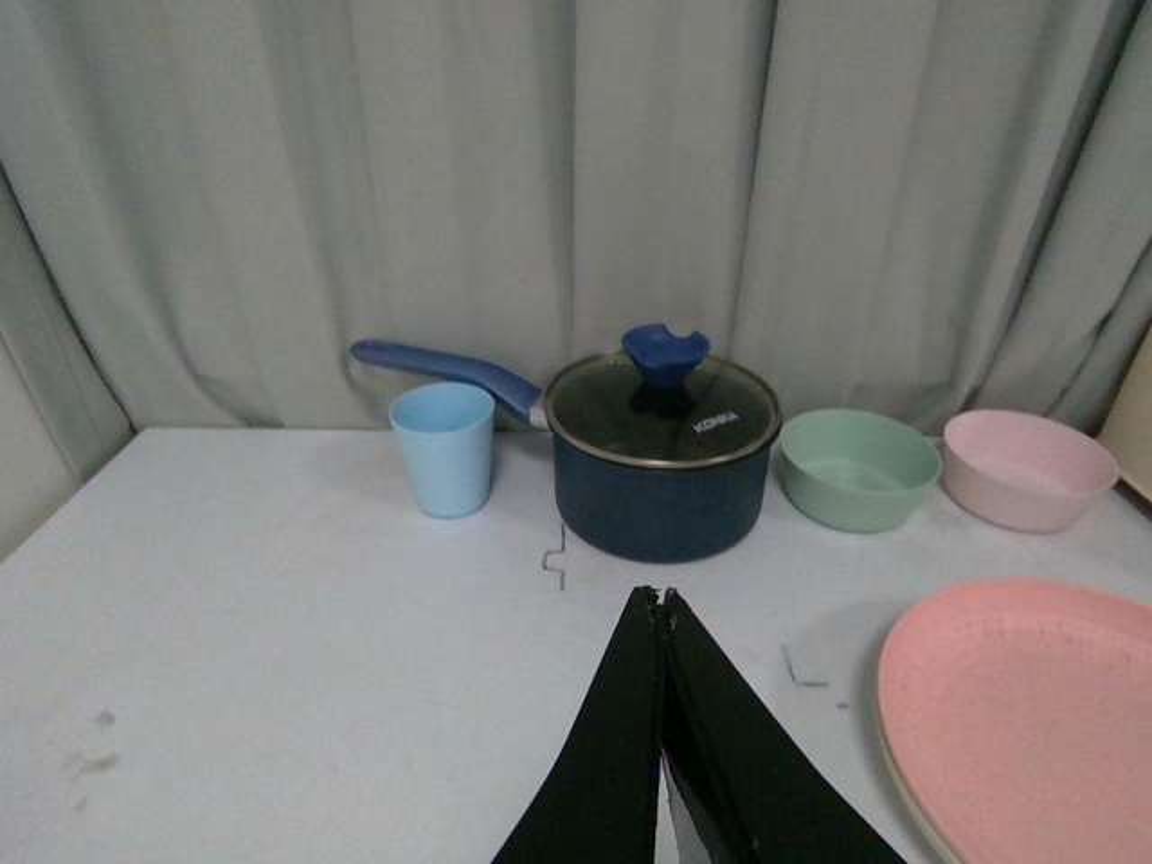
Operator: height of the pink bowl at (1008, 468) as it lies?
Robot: 4.6 cm.
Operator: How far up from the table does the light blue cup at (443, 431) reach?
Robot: 8.3 cm.
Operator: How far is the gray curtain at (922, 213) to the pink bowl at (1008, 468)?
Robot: 22.3 cm.
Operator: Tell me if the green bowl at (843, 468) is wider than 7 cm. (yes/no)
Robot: Yes.
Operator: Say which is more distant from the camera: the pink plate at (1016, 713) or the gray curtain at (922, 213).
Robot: The gray curtain.
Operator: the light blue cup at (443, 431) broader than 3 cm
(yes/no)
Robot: Yes.
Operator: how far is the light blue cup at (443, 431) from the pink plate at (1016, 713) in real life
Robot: 41.2 cm.
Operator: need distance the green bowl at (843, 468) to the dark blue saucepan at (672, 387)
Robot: 17.8 cm.
